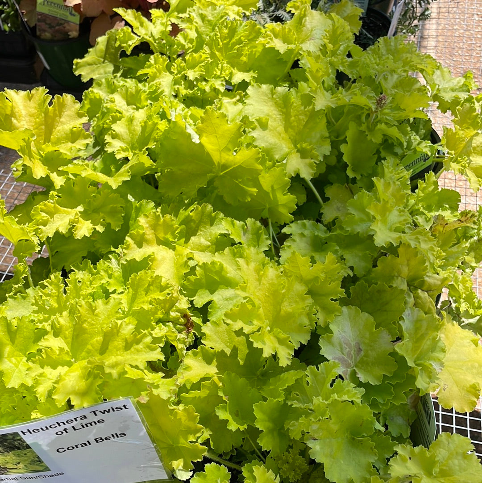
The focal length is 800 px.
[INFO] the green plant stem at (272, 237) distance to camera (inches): 41
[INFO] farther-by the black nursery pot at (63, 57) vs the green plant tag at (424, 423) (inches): 31
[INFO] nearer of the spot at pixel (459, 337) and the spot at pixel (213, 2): spot at pixel (459, 337)
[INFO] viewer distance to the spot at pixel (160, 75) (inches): 44
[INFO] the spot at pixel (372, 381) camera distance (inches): 34
